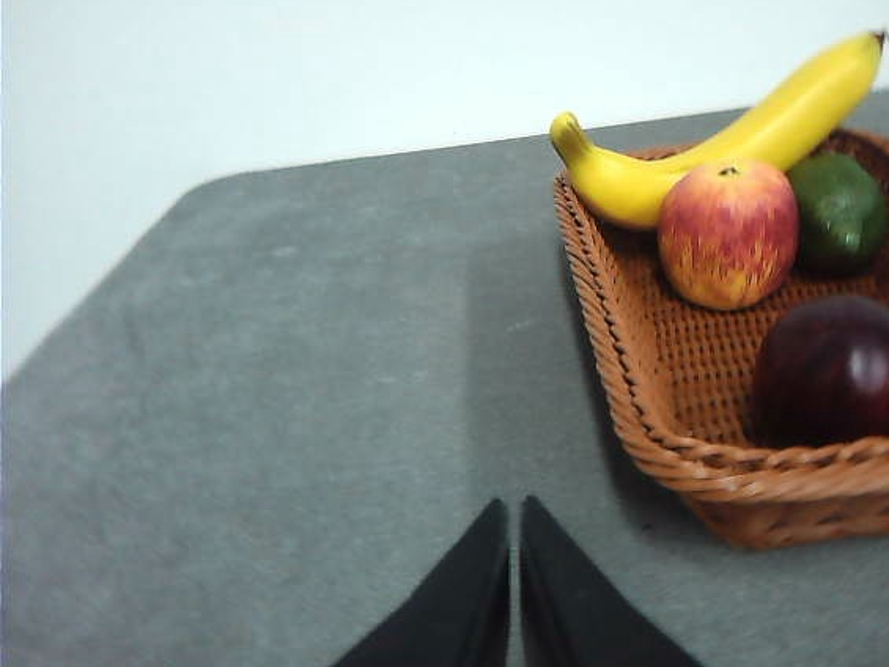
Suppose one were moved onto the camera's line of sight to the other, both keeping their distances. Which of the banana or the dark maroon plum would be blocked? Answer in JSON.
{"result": "the banana"}
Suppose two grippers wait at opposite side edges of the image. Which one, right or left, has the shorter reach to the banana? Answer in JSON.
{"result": "right"}
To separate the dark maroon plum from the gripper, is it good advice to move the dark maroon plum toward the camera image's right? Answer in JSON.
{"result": "yes"}
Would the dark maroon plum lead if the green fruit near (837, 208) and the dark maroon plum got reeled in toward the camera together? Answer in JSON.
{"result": "yes"}
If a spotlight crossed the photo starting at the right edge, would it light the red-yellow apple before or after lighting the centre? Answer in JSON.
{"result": "before"}
